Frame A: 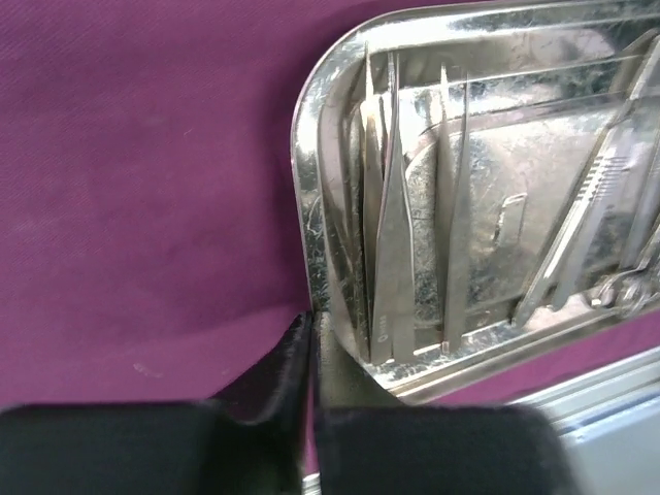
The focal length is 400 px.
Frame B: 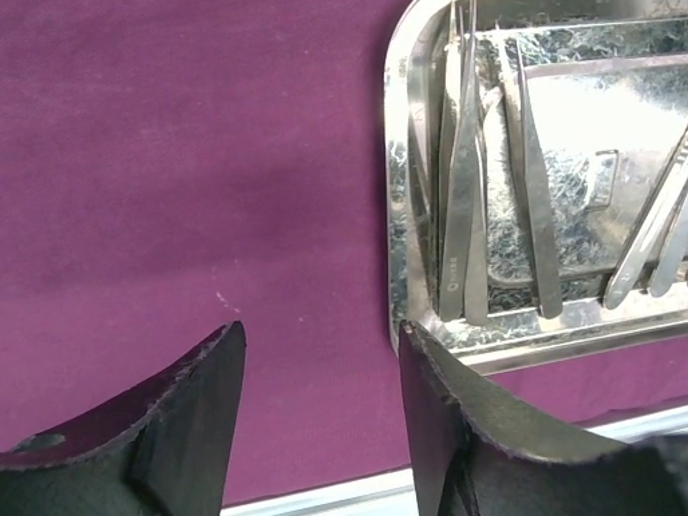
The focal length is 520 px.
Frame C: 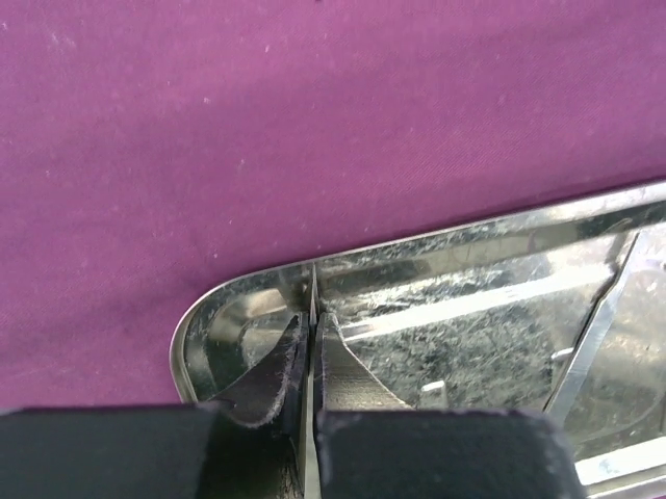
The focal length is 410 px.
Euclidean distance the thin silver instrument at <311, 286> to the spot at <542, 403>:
12 centimeters
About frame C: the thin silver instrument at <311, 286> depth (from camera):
14 centimeters
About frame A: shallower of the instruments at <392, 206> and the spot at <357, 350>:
the instruments at <392, 206>
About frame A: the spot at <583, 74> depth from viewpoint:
15 centimeters
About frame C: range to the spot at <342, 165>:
13 centimeters
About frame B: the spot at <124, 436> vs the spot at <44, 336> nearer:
the spot at <124, 436>
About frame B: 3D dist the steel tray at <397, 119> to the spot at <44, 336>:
16 centimeters
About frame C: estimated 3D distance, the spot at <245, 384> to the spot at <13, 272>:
10 centimeters
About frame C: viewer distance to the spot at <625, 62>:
13 centimeters
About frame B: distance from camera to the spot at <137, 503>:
7 centimeters
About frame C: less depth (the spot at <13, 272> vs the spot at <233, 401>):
the spot at <233, 401>
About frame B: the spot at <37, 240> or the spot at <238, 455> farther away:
the spot at <238, 455>
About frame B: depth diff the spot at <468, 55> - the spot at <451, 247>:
-3 centimeters
